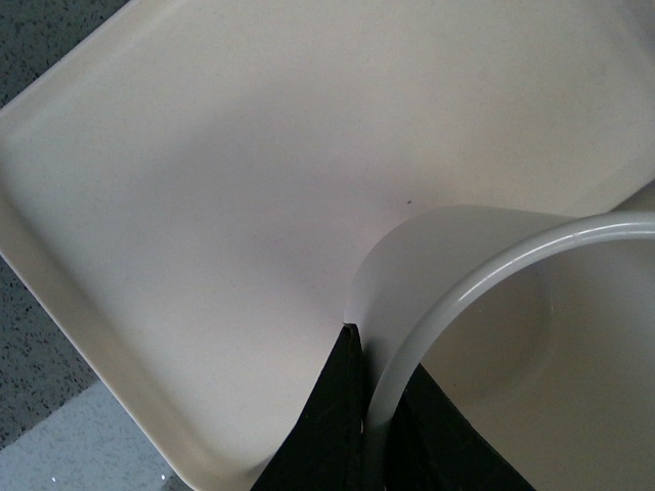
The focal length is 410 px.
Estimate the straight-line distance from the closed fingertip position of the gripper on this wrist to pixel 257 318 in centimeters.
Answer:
10.7

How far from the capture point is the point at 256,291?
0.654 ft

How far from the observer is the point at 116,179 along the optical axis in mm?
199

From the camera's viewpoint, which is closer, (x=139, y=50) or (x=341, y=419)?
(x=341, y=419)

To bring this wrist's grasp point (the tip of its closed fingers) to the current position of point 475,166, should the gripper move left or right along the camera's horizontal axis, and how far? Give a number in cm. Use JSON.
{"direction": "right", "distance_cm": 6.2}

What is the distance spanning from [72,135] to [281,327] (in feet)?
0.458

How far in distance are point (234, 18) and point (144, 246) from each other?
0.390 feet

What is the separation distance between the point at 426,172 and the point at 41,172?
188 millimetres

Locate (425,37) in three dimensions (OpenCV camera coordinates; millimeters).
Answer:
(47, -103, 195)

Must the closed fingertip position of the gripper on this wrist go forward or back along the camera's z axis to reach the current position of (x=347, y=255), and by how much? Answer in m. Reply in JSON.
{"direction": "forward", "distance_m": 0.096}

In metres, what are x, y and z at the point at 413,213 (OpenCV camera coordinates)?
(0.041, -0.018, 0.195)

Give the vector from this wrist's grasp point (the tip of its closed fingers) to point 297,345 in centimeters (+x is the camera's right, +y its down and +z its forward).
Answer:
(-2.3, 2.4, 9.8)

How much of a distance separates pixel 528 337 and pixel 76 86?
236 mm

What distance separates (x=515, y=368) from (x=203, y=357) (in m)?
0.141

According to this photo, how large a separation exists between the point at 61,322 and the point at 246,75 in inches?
5.78

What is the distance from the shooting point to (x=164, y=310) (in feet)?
0.656

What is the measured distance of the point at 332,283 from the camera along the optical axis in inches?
7.79

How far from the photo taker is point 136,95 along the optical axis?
19.8 centimetres

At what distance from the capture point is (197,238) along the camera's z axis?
199 millimetres

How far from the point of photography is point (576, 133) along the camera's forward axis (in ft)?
0.642

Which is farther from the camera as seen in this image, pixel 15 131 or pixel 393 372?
pixel 15 131

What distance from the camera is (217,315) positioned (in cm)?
20.0

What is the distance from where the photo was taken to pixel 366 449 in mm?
74

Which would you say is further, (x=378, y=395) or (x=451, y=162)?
(x=451, y=162)

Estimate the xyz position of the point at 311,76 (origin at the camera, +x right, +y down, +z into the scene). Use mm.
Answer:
(-7, -85, 196)
